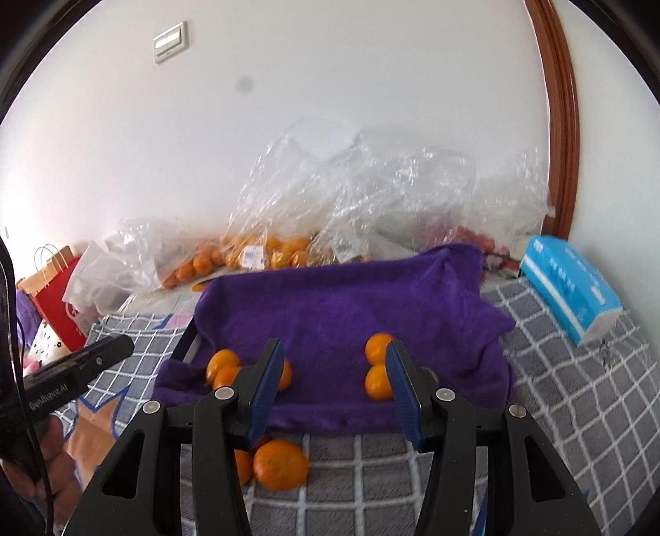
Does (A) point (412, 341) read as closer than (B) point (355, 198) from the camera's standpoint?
Yes

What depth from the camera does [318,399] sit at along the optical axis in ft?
0.696

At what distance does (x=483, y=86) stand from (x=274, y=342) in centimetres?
54.1

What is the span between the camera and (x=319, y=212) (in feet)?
1.321

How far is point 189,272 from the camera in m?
0.428

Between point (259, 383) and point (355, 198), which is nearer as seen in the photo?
point (259, 383)

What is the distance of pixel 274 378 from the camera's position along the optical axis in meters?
0.094

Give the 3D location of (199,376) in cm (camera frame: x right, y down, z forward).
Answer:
(-14.8, 10.5, 23.6)

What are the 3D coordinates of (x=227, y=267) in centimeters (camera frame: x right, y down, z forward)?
(-20.6, -2.5, 45.5)

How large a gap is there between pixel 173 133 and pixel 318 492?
0.615 meters

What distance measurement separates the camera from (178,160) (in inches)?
16.34

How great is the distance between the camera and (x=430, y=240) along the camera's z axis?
1.157 feet

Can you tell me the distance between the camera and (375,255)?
0.363m

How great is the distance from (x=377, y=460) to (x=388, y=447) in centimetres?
1.5

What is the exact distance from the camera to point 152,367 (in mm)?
256

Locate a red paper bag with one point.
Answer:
[54, 296]

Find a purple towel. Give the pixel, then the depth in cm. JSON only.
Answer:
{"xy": [347, 313], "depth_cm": 30.2}

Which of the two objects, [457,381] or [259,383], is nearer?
[259,383]

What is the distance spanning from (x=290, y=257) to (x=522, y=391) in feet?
1.185

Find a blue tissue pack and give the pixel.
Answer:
(571, 284)
